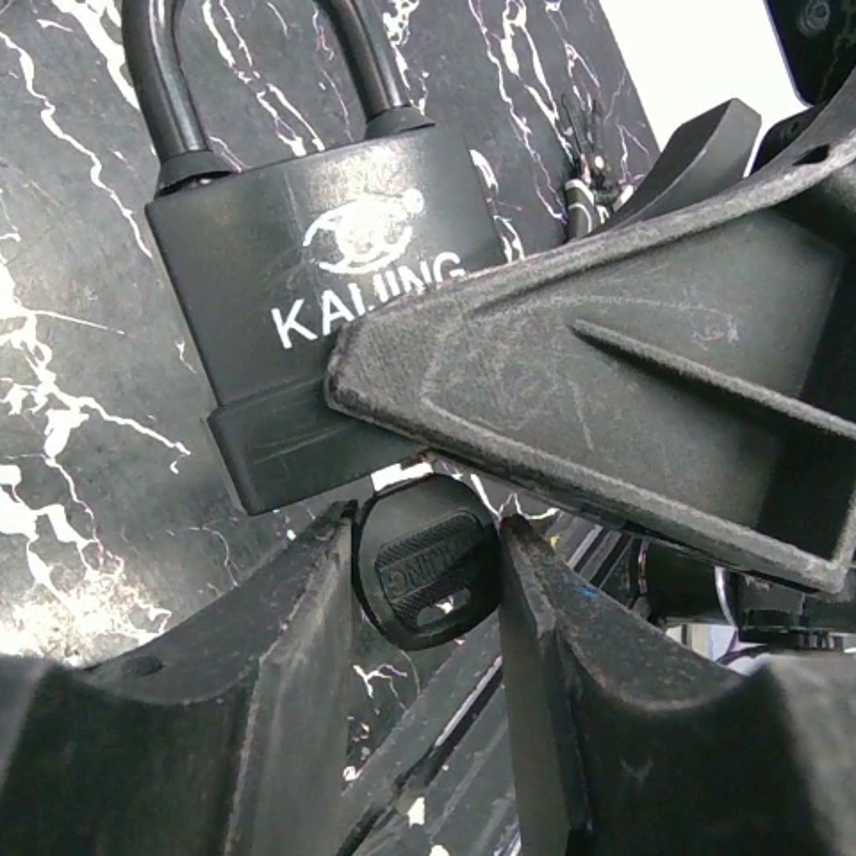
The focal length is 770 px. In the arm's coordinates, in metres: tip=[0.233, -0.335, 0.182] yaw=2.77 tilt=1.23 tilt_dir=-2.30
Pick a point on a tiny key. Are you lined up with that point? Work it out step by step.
Tiny key: at (419, 575)
Going straight down, the gripper lands at: (426, 527)
Offset right in the picture ≈ -0.019 m
Offset up in the picture ≈ -0.009 m
Picture right, in the arm's axes = (cos(yaw), sin(yaw)) = (cos(2.77), sin(2.77)) = (-0.932, 0.363)
Picture up, in the arm's axes = (-sin(yaw), cos(yaw)) = (-0.363, -0.932)
Move = offset right × picture right + offset up × picture up = -0.019 × (-0.932, 0.363) + (-0.009) × (-0.363, -0.932) = (0.021, 0.001) m
Target = tip + move = (0.233, -0.335) + (0.021, 0.001) = (0.254, -0.334) m
Length of the move = √(0.021² + 0.001²) = 0.021 m
Lined up (within 0.02 m)? 0.021 ≥ 0.02, so no
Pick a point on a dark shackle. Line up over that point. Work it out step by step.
Dark shackle: at (164, 86)
Going straight down, the gripper lands at: (426, 527)
Offset right in the picture ≈ -0.063 m
Offset up in the picture ≈ 0.059 m
Picture right, in the arm's axes = (cos(yaw), sin(yaw)) = (cos(2.77), sin(2.77)) = (-0.932, 0.363)
Picture up, in the arm's axes = (-sin(yaw), cos(yaw)) = (-0.363, -0.932)
Move = offset right × picture right + offset up × picture up = -0.063 × (-0.932, 0.363) + 0.059 × (-0.363, -0.932) = (0.037, -0.078) m
Target = tip + move = (0.233, -0.335) + (0.037, -0.078) = (0.270, -0.413) m
Length of the move = √(0.037² + (-0.078)²) = 0.086 m
Lined up before moving (within 0.02 m)? 0.086 ≥ 0.02, so no
